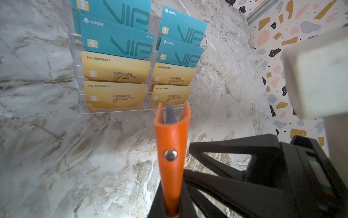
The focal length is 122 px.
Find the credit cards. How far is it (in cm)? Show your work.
Position in the image: (114, 69)
Endpoints: (112, 82), (116, 55)
Size in pixels = √((116 − 112)² + (82 − 55)²) = 27 px
Real size ≈ 3.6 cm
Depth = focal length × real size ÷ size in pixels = 122 × 3.6 ÷ 27 = 16.3 cm
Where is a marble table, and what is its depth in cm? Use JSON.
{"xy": [56, 151], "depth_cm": 16.6}
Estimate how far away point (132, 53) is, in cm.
17.5
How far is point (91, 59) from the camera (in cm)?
14.9
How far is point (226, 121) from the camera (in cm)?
35.9
